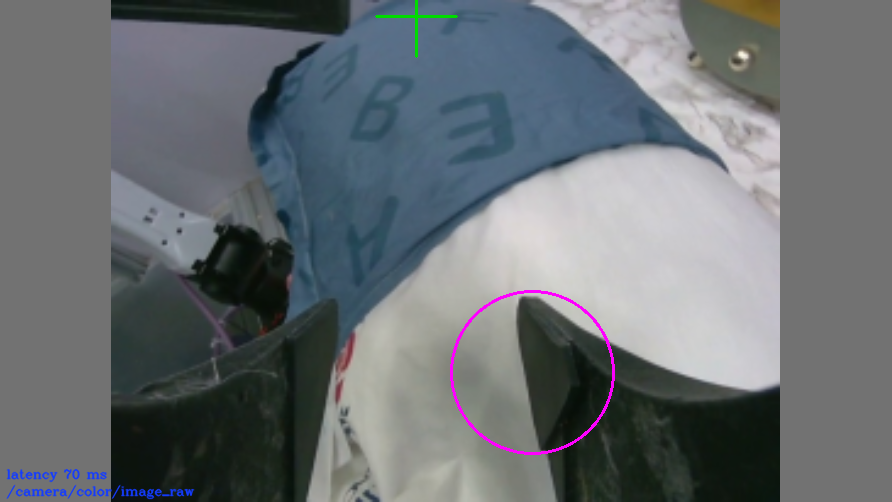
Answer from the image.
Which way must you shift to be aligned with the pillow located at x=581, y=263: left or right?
right
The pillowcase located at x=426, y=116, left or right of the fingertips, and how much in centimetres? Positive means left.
0.4
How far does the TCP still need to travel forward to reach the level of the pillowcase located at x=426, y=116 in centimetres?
15.3
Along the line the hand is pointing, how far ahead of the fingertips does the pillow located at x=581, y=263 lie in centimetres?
3.6
